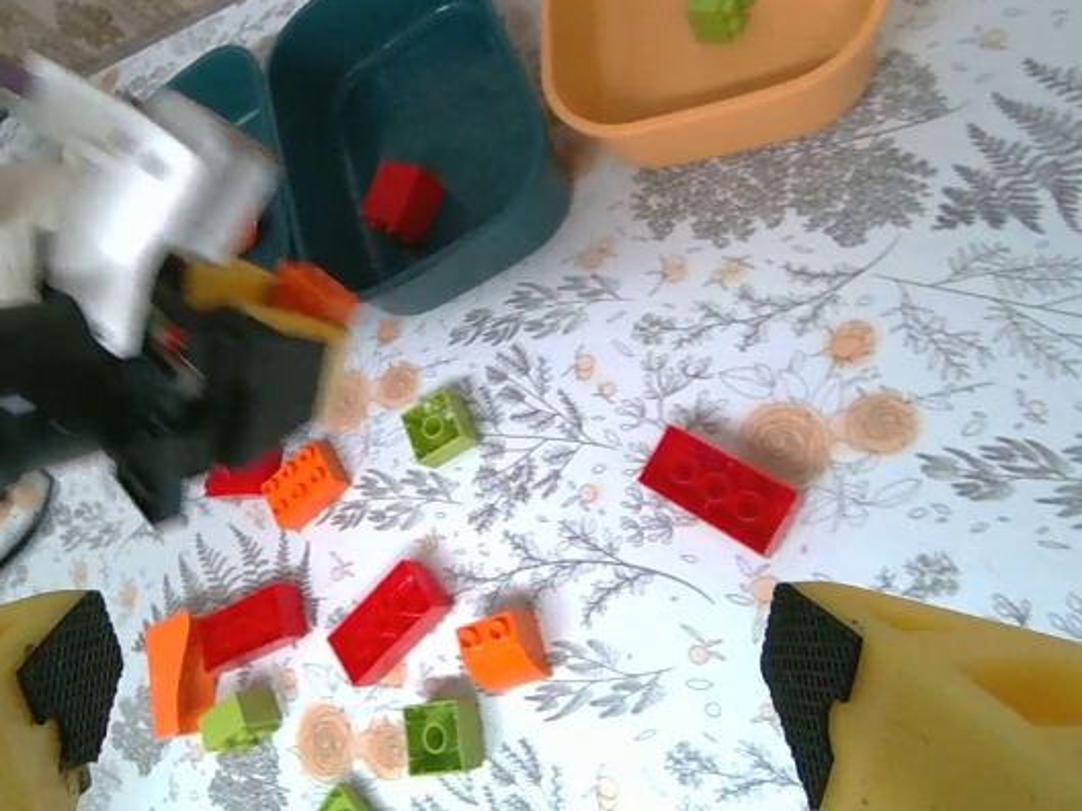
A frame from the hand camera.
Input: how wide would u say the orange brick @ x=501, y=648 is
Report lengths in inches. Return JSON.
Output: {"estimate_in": 1.5}
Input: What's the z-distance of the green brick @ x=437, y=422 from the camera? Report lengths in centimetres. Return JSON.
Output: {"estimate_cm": 45.0}
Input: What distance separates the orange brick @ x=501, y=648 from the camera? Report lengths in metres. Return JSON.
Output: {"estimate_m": 0.376}
